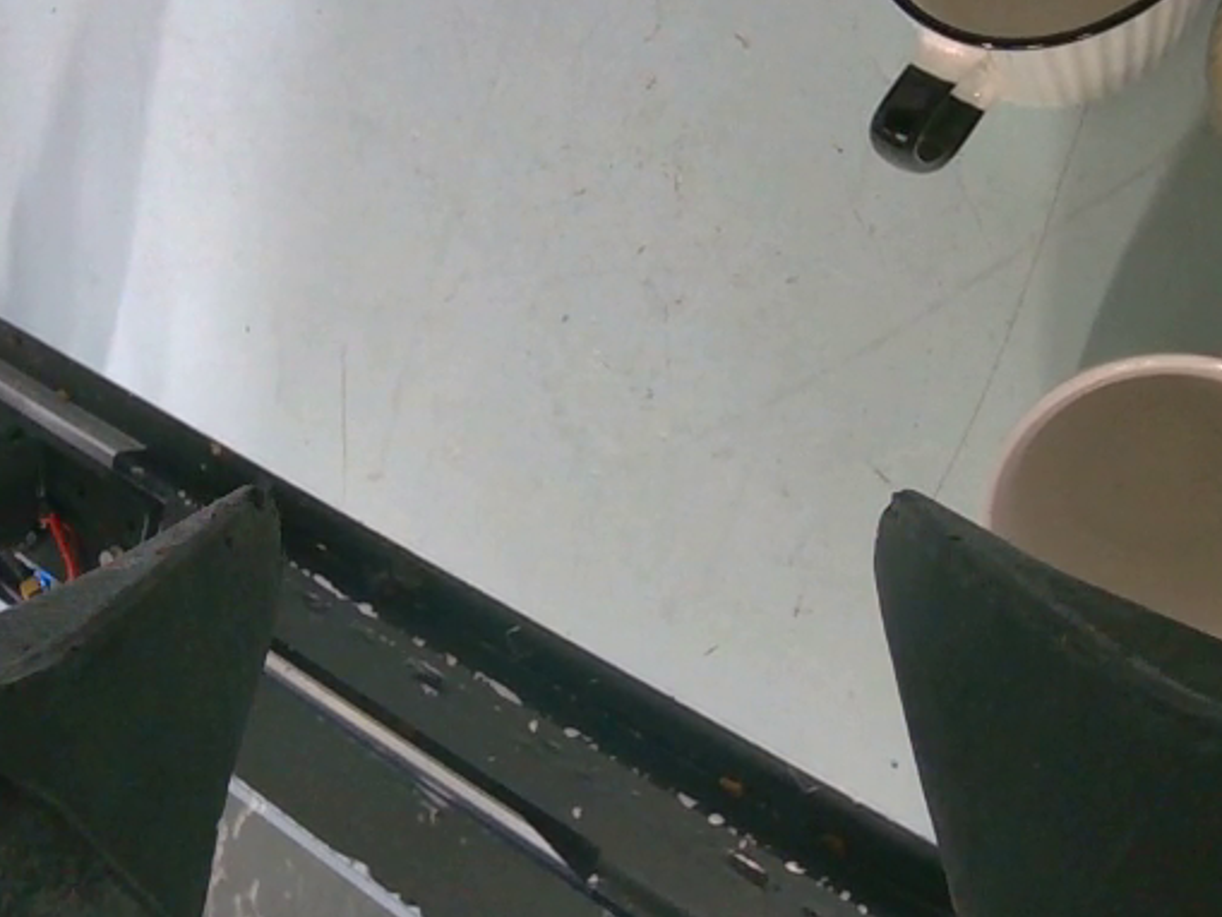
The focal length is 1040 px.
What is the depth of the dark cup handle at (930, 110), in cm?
25.5
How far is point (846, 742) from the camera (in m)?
0.37
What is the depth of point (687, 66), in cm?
38.4
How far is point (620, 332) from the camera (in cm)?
40.4
